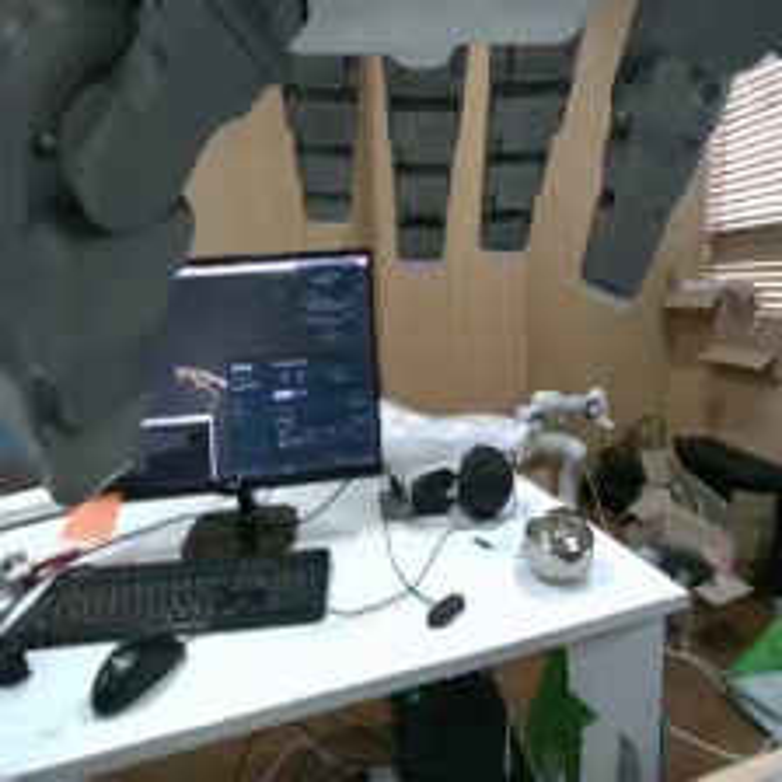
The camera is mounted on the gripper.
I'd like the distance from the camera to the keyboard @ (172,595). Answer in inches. It's 28.5 in away.
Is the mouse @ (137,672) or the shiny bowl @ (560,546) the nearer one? The mouse sits closer.
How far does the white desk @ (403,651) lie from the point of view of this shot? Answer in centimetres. 61.9 cm or so.
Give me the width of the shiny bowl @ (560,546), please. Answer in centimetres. Around 10.8 cm across.
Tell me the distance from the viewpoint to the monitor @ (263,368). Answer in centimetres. Depth: 89.3 cm.
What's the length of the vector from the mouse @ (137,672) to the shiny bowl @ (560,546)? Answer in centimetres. Roughly 59.9 cm in a straight line.
